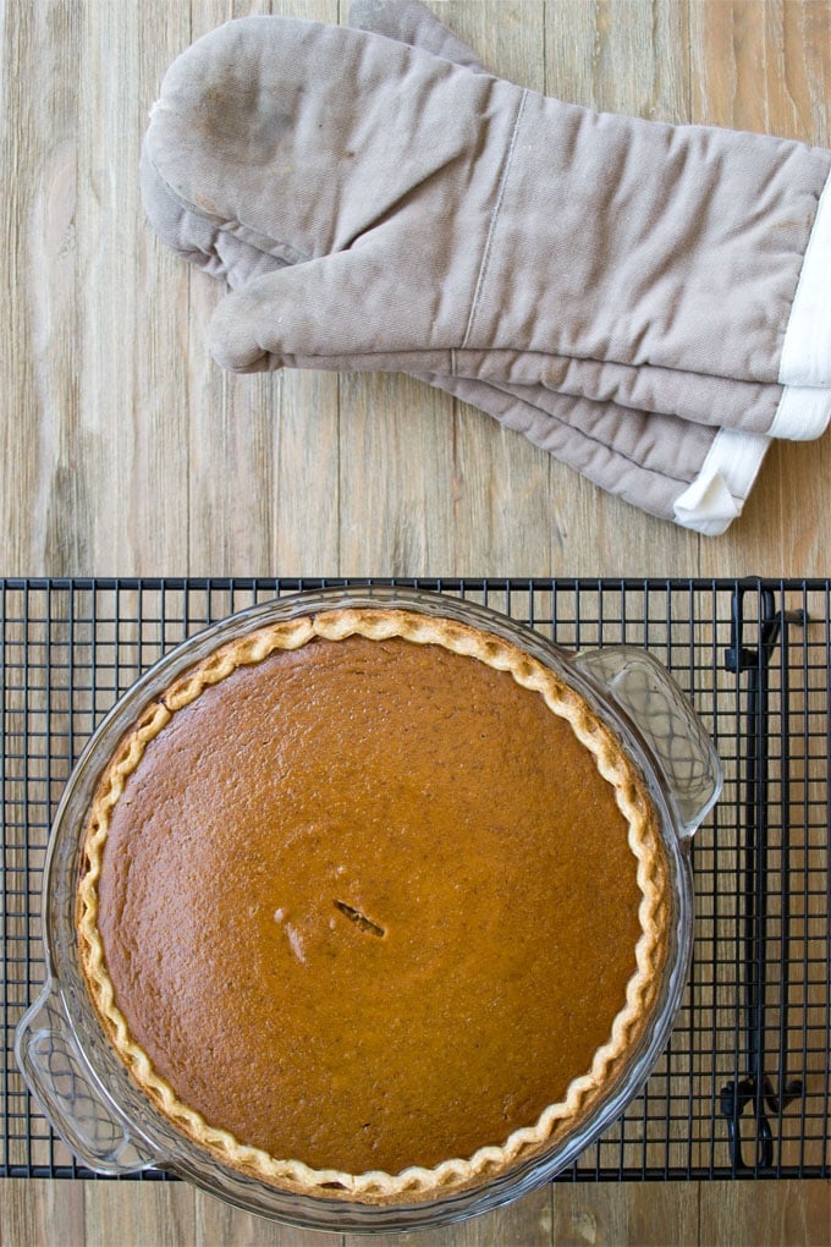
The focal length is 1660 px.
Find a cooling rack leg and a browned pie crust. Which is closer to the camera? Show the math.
Cooling rack leg: pixel (759, 874), depth ~ 68.7 cm
Browned pie crust: pixel (372, 902), depth ~ 56.2 cm
Compare the depths: 56.2 < 68.7
Answer: browned pie crust
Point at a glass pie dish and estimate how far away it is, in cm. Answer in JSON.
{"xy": [121, 1104], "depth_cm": 59.3}
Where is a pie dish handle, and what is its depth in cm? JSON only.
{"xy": [661, 728], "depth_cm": 61.4}
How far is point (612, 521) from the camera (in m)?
0.846
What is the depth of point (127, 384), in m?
0.854
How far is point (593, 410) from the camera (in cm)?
80.0
